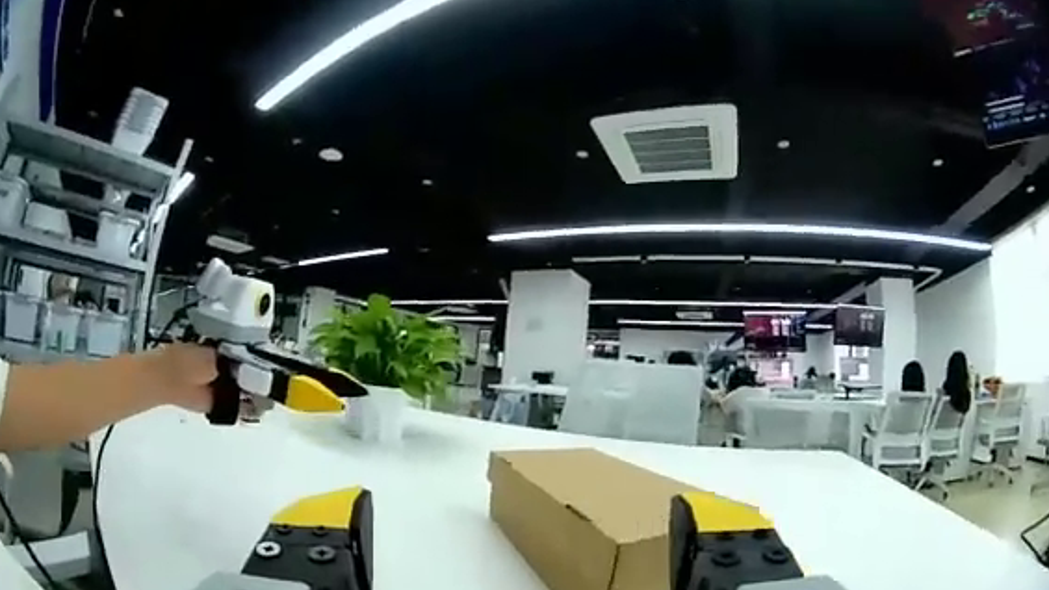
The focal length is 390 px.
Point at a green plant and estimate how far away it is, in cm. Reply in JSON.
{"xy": [392, 349], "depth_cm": 82.8}
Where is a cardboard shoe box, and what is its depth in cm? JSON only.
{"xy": [582, 513], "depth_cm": 27.2}
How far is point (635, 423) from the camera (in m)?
1.168
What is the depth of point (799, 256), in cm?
405.6
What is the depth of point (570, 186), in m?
3.339
